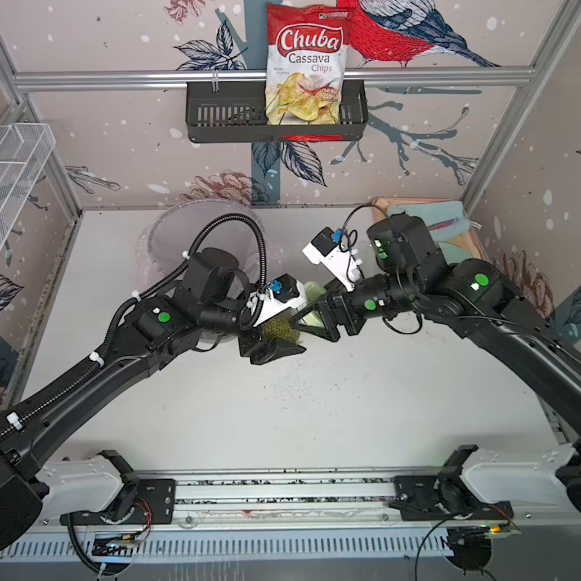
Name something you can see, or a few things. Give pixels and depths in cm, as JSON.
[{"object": "white wire mesh shelf", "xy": [17, 156], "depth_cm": 92.9}, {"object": "aluminium base rail", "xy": [316, 501], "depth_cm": 75.4}, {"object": "Chuba cassava chips bag", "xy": [306, 47], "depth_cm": 86.0}]
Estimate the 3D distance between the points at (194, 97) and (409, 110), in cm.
54.9
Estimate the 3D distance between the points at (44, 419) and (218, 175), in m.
0.88
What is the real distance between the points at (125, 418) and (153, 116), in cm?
72.0
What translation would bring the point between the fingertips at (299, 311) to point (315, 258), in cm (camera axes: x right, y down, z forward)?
1.6, -8.8, -5.8
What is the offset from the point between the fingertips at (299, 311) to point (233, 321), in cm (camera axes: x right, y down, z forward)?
-10.4, 0.6, -4.9
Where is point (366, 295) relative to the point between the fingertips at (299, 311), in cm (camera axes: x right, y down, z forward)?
8.1, -3.8, -9.0
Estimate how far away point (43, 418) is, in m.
0.42
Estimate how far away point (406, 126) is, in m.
1.10
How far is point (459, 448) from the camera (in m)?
0.70
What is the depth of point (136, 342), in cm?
50.3
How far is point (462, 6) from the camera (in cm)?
87.9
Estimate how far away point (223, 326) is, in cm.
60.2
